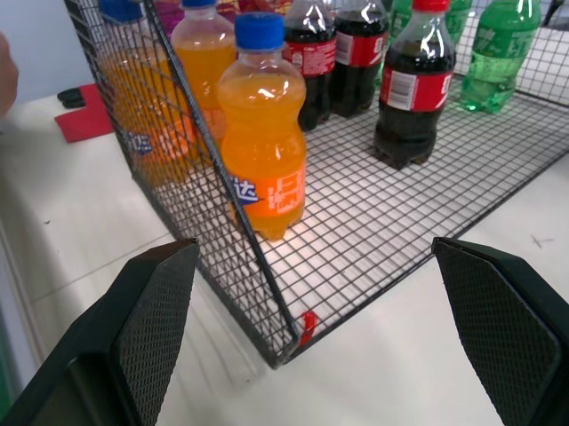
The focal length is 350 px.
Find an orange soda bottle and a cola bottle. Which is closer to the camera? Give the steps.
Orange soda bottle: pixel (261, 90), depth ~ 21.3 cm
Cola bottle: pixel (421, 57), depth ~ 28.7 cm
Compare the depths: 21.3 < 28.7
Answer: orange soda bottle
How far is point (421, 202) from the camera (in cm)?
31.7
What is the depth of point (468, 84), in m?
0.432
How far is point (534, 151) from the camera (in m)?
0.374
